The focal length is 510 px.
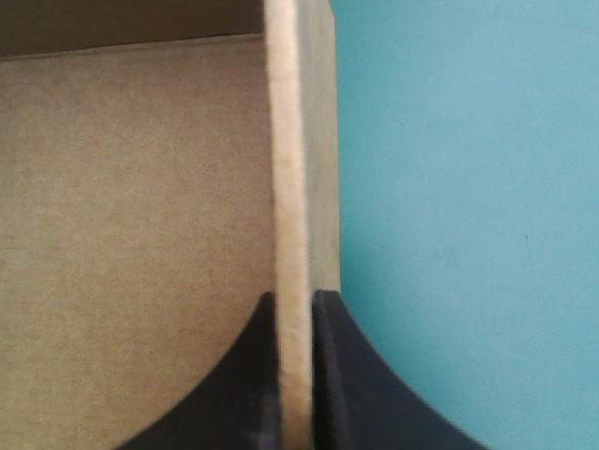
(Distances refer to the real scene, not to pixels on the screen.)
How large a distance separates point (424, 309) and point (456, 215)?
0.068 metres

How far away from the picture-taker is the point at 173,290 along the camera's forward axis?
0.189 m

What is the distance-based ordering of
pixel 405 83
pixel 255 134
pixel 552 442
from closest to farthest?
1. pixel 255 134
2. pixel 552 442
3. pixel 405 83

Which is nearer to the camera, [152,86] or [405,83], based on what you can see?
[152,86]

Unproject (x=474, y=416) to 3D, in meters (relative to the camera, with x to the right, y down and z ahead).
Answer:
(0.105, 0.115, 0.321)

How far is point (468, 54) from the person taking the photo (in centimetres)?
37.8

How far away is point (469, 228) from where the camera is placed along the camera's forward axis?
34.8cm

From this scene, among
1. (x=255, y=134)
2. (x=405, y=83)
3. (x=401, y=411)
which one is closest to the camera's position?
(x=401, y=411)

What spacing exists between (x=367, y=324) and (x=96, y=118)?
225 millimetres

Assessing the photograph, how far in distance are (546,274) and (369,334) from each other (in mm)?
118

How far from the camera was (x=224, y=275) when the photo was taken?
187 mm

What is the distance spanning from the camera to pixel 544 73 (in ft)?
1.188

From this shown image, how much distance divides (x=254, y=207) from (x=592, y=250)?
0.248 m

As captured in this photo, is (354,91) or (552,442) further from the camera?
(354,91)

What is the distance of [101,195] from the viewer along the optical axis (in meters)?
0.189

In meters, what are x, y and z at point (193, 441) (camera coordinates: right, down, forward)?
(-0.013, 0.027, 0.065)

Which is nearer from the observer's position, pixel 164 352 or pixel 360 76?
pixel 164 352

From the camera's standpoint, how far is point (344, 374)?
0.278 feet

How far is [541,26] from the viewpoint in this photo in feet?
1.219

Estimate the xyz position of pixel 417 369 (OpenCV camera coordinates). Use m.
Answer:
(0.074, 0.091, 0.333)

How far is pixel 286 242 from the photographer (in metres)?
0.090

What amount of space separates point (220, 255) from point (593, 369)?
25.0 centimetres

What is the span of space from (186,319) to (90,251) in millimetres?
44
